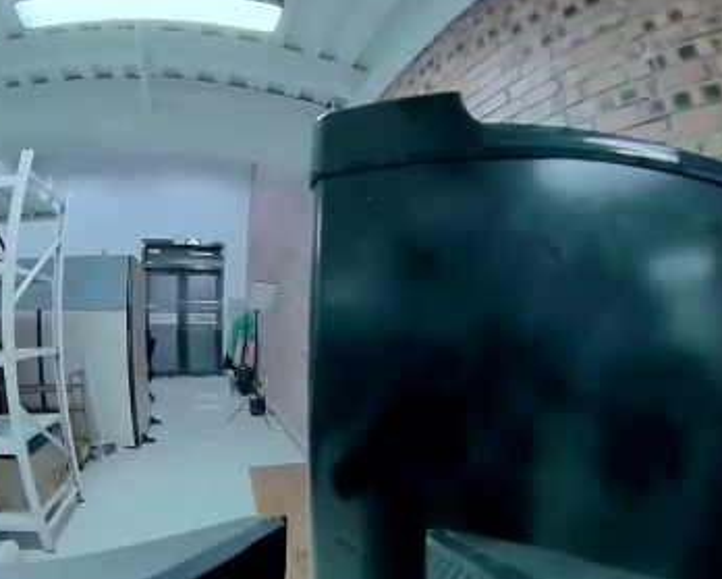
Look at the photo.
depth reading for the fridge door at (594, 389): 9 cm
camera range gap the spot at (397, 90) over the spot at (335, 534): 146 cm
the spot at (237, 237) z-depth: 546 cm
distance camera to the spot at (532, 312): 10 cm
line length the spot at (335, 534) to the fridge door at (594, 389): 11 cm
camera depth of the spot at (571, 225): 10 cm
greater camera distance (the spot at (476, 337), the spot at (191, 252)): the spot at (191, 252)
